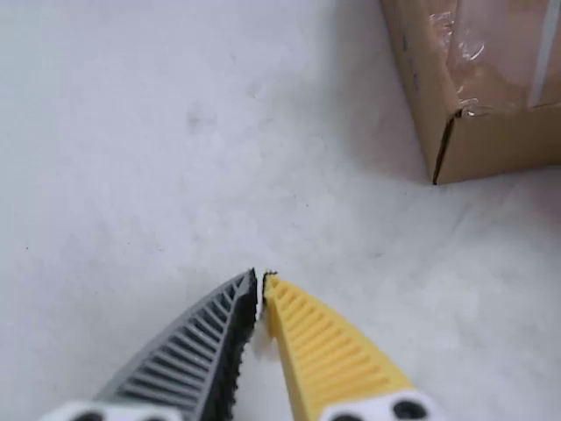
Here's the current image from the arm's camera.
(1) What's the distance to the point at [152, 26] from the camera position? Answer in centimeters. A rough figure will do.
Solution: 26 centimeters
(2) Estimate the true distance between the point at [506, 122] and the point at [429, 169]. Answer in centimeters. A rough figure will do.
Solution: 4 centimeters
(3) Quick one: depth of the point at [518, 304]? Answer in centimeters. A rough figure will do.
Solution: 15 centimeters
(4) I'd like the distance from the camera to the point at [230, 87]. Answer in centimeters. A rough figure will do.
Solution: 22 centimeters
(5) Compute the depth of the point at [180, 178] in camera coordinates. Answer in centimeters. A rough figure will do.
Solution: 21 centimeters
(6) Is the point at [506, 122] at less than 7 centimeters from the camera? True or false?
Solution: false
